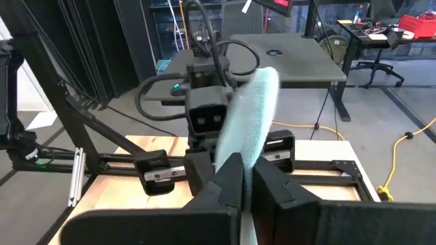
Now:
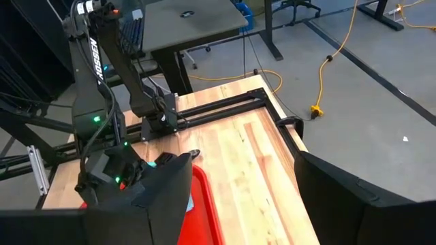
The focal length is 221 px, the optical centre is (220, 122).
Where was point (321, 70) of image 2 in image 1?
[395, 146]
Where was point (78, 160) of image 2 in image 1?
[118, 177]
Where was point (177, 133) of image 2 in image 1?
hidden
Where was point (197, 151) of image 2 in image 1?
hidden
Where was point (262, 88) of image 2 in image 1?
[354, 162]
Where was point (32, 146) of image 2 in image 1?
[81, 149]
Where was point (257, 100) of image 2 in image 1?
[346, 176]
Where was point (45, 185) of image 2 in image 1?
[76, 195]
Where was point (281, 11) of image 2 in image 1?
[355, 71]
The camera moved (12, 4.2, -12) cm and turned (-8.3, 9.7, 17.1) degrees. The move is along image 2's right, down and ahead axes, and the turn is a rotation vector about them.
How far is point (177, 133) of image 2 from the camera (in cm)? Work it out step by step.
Same point in image 1: hidden, so can't triangulate
Estimated depth ≈ 74.2 cm
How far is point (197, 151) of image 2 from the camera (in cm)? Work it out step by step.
Same point in image 1: hidden, so can't triangulate
Estimated depth ≈ 66.8 cm
